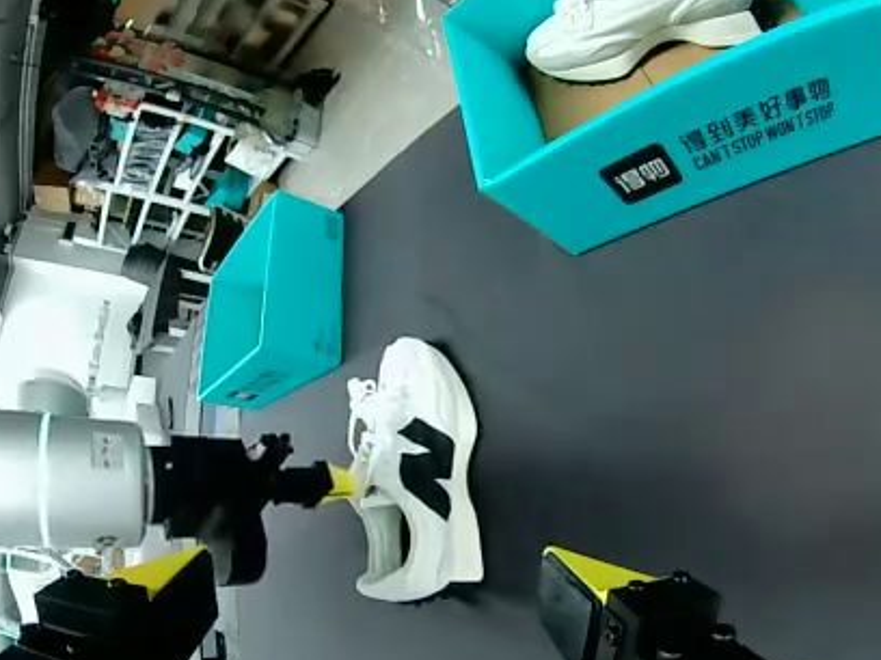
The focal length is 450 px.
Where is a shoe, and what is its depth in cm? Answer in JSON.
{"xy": [415, 430], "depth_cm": 45.0}
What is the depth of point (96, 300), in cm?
415.8
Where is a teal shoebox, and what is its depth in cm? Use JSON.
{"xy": [663, 149], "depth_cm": 24.0}
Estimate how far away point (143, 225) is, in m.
4.156
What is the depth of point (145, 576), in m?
0.084
